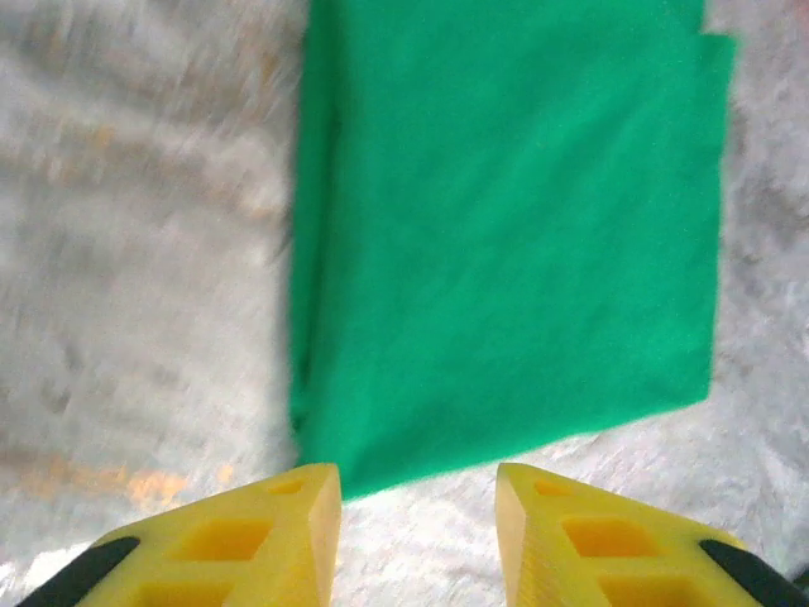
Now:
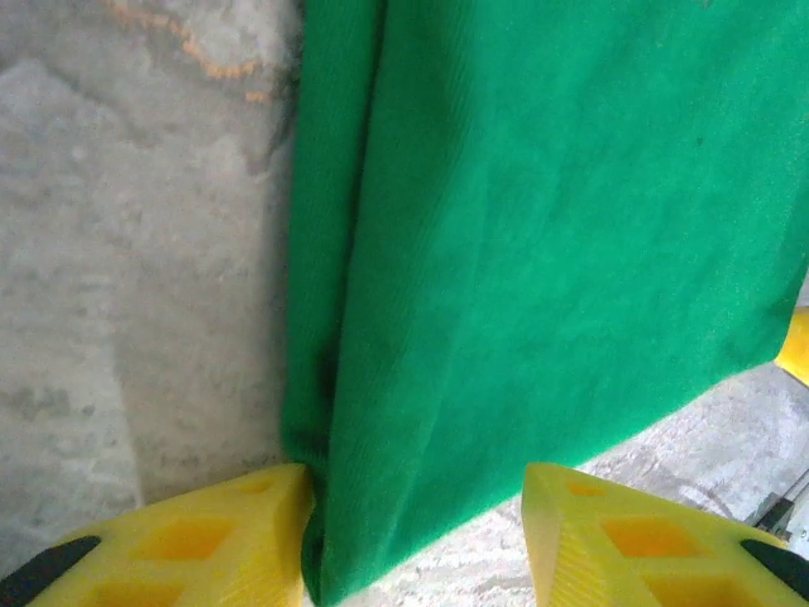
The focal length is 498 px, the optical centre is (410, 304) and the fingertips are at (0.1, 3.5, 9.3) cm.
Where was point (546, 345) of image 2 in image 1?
[467, 366]
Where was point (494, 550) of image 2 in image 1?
[461, 540]
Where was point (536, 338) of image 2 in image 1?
[454, 360]
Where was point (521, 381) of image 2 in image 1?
[449, 388]
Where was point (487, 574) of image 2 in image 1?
[457, 562]
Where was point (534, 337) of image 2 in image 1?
[452, 359]
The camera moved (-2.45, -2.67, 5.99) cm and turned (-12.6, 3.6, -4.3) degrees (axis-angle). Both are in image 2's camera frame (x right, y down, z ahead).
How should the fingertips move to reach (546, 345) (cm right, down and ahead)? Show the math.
Same point in image 1: (467, 366)
Lens distortion: small
Without the rotation = (467, 366) rotated by (12.6, -3.6, 4.3) degrees = (435, 259)
Shift in x = 435 − 546 = -111 px
Pixels from centre = 435 − 410 = 25 px
Depth = (focal length × move right − pixels from centre × move ahead) ÷ shift = (498 × (-2.45) − 25 × 5.99) ÷ (-111) = (-1220.1 − 149.75) ÷ (-111) = -1369.85 ÷ (-111) = 12.3 cm
Right of the camera = (x − centre x) × depth ÷ focal length = (546 − 410) × 12.3 ÷ 498 = 3.4 cm
Down from the camera = (y − centre y) × depth ÷ focal length = (345 − 304) × 12.3 ÷ 498 = 1.0 cm
From the fingertips = (right, down, depth) − fingertips = (3.4, 1.0, 12.3) − (0.1, 3.5, 9.3) = (3.3, -2.5, 3.0) cm
Between the fingers? no
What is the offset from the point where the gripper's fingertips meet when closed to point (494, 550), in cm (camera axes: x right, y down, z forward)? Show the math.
Same point in image 1: (461, 540)
Lens distortion: small
Without the rotation = (461, 540) rotated by (12.6, -3.6, 4.3) degrees = (414, 418)
Shift in y = 418 − 550 = -132 px
Pixels from centre = 418 − 304 = 114 px
Depth = (focal length × move down − pixels from centre × move ahead) ÷ shift = (498 × (-2.67) − 114 × 5.99) ÷ (-132) = (-1329.66 − 682.86) ÷ (-132) = -2012.52 ÷ (-132) = 15.2 cm
Right of the camera = (x − centre x) × depth ÷ focal length = (494 − 410) × 15.2 ÷ 498 = 2.6 cm
Down from the camera = (y − centre y) × depth ÷ focal length = (550 − 304) × 15.2 ÷ 498 = 7.5 cm
From the fingertips = (right, down, depth) − fingertips = (2.6, 7.5, 15.2) − (0.1, 3.5, 9.3) = (2.5, 4.0, 5.9) cm
Between the fingers? no
